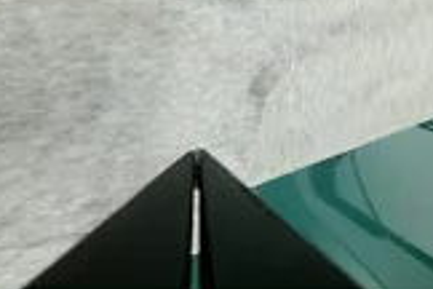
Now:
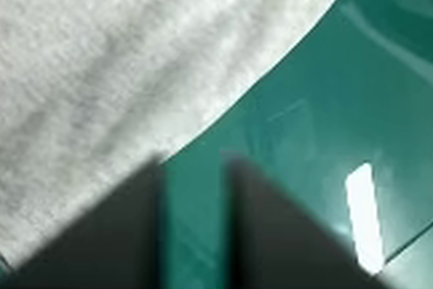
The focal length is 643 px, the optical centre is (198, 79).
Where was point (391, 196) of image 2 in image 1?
out of view
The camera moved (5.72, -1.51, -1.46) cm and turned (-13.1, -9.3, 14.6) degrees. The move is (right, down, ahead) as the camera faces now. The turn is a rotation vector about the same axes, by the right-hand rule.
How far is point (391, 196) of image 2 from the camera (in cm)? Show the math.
In image 1: out of view, so can't triangulate
Estimated depth ≈ 44.1 cm
